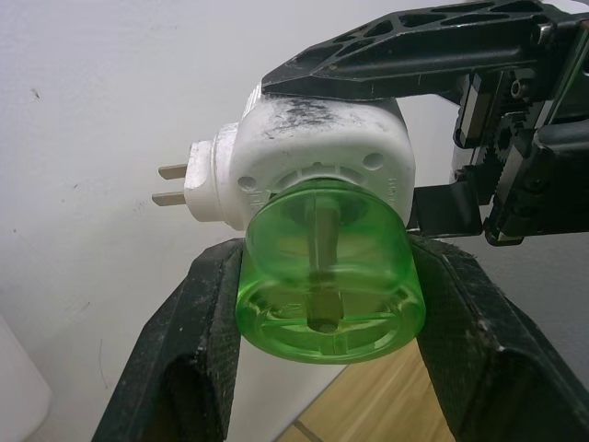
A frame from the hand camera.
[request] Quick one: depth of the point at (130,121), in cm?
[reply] Close to 19.7 cm.
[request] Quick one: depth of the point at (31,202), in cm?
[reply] Close to 16.6 cm.
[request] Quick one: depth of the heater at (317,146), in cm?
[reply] Close to 8.6 cm.
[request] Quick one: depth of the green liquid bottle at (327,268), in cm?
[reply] Close to 7.5 cm.
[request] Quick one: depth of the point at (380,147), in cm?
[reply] Close to 8.7 cm.
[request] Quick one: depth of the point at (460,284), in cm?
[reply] Close to 6.8 cm.
